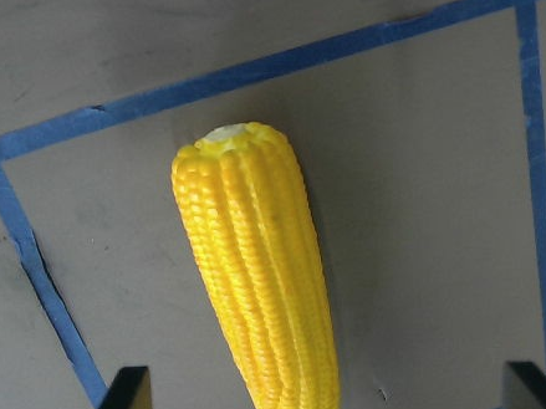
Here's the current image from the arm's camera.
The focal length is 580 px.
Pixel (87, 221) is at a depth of 255 mm.
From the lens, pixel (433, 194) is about 277 mm away.
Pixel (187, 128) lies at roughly 245 mm from the camera.
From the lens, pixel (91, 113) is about 235 mm away.
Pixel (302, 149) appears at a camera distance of 257 mm.
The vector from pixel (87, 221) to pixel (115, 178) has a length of 24 mm.
